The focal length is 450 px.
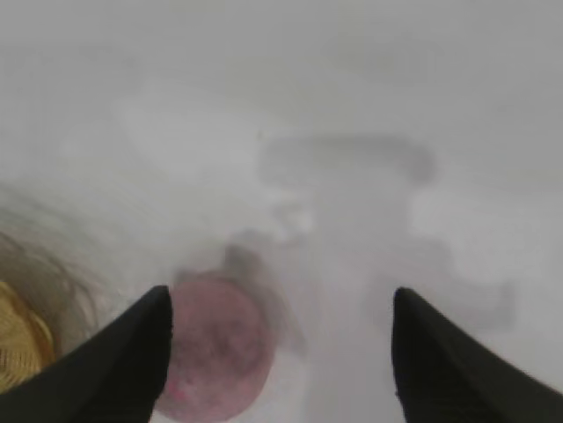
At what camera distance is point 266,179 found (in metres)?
0.22

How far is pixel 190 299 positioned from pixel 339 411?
0.291 ft

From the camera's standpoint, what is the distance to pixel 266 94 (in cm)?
22.0

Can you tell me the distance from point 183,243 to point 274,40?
109 millimetres

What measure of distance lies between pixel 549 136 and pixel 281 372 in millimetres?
162

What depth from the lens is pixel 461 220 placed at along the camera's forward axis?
0.674ft

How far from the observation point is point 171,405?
17.7 centimetres

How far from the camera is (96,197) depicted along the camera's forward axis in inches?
9.08

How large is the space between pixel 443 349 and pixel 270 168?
142 millimetres

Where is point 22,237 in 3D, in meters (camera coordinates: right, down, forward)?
(-0.136, 0.018, 0.236)

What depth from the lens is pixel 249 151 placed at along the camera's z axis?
0.22 metres

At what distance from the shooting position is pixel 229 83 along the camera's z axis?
8.75 inches

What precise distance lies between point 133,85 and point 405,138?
5.41 inches

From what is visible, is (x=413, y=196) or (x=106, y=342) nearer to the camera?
(x=106, y=342)

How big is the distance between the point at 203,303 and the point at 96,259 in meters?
0.07

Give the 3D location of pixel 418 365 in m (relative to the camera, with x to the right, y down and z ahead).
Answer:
(0.030, 0.036, 0.102)

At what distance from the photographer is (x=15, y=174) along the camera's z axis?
237 mm

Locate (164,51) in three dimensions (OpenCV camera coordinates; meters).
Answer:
(-0.060, -0.075, 0.227)

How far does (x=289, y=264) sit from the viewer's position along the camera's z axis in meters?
0.22

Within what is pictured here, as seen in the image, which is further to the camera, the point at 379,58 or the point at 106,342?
the point at 379,58
